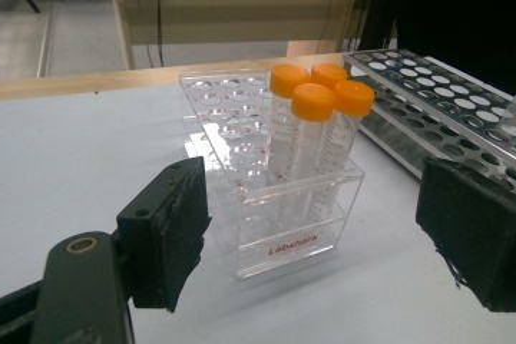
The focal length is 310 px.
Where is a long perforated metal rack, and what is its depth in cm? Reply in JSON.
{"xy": [409, 125], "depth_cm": 29.7}
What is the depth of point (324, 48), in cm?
178.0
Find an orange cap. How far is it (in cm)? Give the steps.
Location: (313, 96)
Opposite edges: (293, 102), (333, 102)
Span in pixels = 333 − 293 = 40 px
Physical span ≈ 1.9 cm
Depth = focal length × physical span ÷ span in pixels = 310 × 1.9 ÷ 40 = 14.7 cm
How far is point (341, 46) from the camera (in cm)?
181.8
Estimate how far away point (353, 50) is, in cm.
182.6
